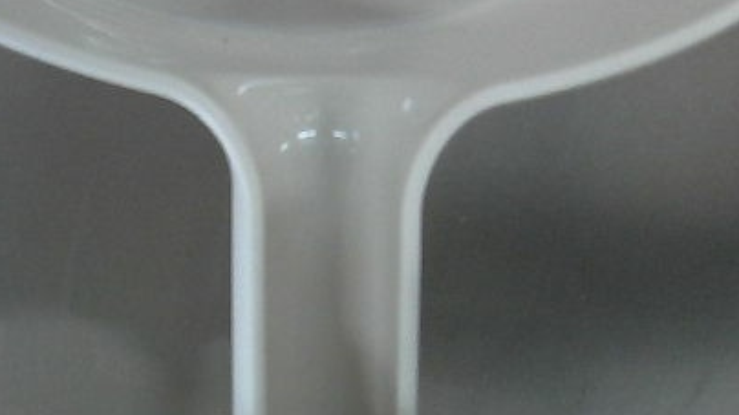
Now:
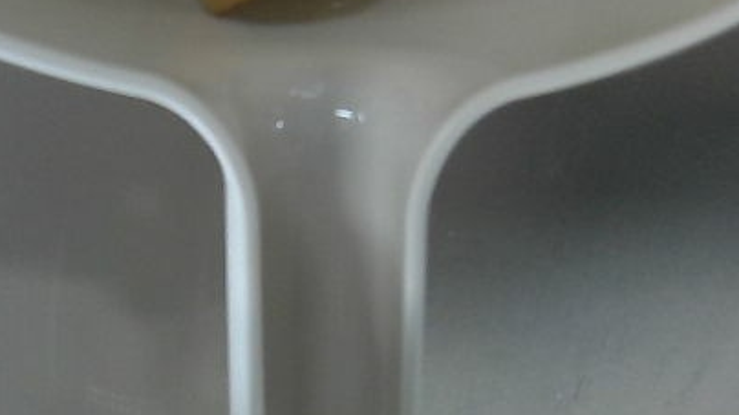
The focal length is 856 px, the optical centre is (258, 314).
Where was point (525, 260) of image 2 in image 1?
[531, 254]
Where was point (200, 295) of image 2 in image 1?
[212, 266]
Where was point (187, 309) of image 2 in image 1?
[199, 281]
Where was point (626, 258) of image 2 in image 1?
[629, 260]
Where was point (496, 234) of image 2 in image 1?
[503, 226]
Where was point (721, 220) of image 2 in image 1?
[720, 227]
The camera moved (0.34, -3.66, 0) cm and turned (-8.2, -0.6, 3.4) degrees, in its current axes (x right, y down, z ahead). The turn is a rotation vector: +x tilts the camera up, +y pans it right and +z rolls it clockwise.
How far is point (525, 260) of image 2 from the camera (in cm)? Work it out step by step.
Same point in image 1: (531, 254)
Lens distortion: small
Corrected for the turn = (531, 254) rotated by (8.2, 0.6, -3.4) degrees = (539, 111)
Parallax in y = 111 - 260 = -149 px
Pixels from centre = 111 - 314 = -203 px
Depth = (focal length × move down - pixels from centre × move ahead) / parallax = (856 × (-3.66) - (-203) × 0) / (-149) = (-3132.96 - 0) / (-149) = -3132.96 / (-149) = 21.0 cm
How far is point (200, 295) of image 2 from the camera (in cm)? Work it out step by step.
Same point in image 1: (212, 266)
Lens distortion: small
Corrected for the turn = (212, 266) rotated by (8.2, 0.6, -3.4) degrees = (214, 144)
Parallax in y = 144 - 295 = -151 px
Pixels from centre = 144 - 314 = -170 px
Depth = (focal length × move down - pixels from centre × move ahead) / parallax = (856 × (-3.66) - (-170) × 0) / (-151) = (-3132.96 - 0) / (-151) = -3132.96 / (-151) = 20.7 cm
